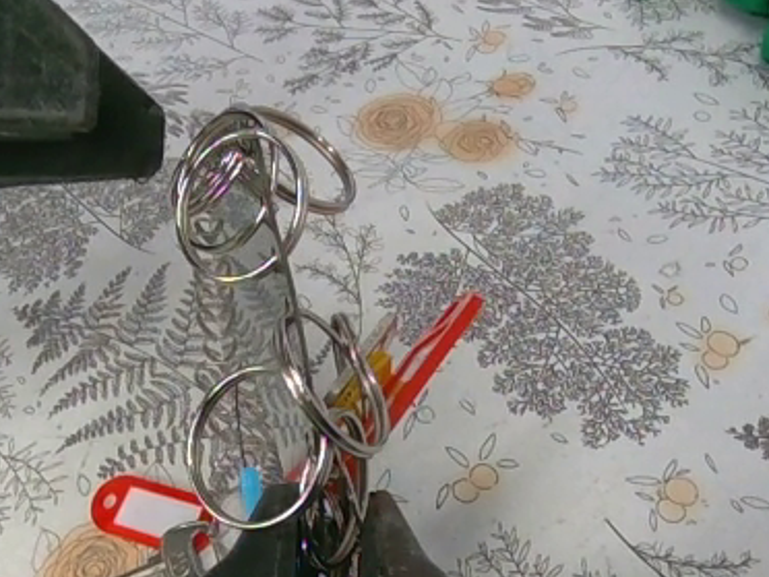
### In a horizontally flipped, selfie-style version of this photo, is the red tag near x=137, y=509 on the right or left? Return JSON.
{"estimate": "right"}

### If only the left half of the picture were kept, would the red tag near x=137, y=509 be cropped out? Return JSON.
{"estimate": "no"}

